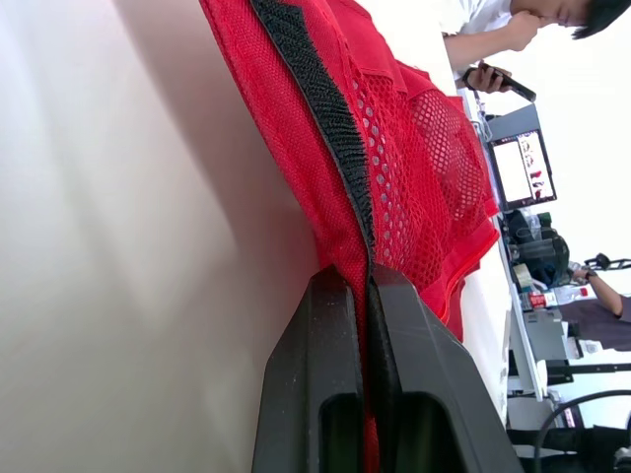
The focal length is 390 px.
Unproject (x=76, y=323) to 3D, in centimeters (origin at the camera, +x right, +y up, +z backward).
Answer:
(-4.2, -1.5, -6.6)

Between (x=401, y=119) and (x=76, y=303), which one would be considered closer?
(x=76, y=303)

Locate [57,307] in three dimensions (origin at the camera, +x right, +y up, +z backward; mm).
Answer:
(-44, -12, -64)

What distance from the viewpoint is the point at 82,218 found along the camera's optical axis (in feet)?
0.232

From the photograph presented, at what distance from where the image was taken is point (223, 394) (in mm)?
82

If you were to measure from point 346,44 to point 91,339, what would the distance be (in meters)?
0.105

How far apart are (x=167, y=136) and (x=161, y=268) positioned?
1.25 inches

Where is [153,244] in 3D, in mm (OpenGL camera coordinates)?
(-34, -2, -80)

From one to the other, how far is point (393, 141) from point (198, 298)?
8.3cm

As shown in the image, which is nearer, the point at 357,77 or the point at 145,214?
the point at 145,214

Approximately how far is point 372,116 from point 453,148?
8.9cm

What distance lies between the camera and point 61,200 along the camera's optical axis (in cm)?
6.9

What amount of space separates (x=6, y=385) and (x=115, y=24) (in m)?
0.077

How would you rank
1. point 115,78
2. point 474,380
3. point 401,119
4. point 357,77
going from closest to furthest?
1. point 474,380
2. point 115,78
3. point 357,77
4. point 401,119

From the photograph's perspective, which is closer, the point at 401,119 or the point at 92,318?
the point at 92,318

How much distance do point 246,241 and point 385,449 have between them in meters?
0.057

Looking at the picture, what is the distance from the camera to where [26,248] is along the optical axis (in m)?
0.063

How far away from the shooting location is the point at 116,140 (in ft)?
0.263

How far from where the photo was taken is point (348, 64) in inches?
4.26

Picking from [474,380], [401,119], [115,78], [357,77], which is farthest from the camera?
[401,119]

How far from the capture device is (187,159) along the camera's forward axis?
0.301 feet

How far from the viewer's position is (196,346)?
0.264ft

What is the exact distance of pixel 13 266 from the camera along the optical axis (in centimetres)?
6.1
